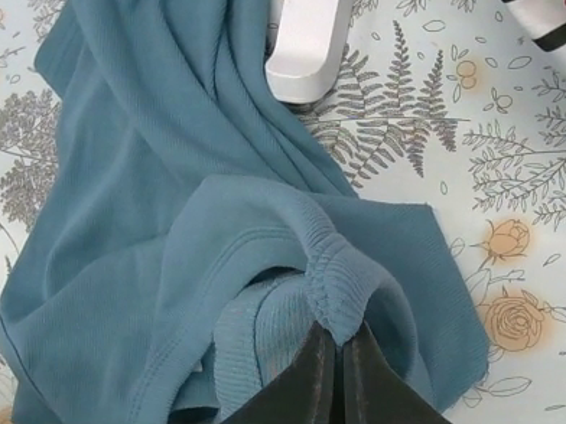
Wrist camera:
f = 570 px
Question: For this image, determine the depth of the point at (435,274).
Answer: 24.7cm

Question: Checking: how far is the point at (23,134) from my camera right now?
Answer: 38.6cm

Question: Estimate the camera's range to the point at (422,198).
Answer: 27.5cm

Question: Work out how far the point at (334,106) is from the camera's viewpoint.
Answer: 29.7cm

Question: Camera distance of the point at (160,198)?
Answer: 30.8cm

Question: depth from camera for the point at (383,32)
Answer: 28.7cm

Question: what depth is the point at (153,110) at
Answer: 30.2cm

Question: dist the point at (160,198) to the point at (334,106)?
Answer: 10.3cm

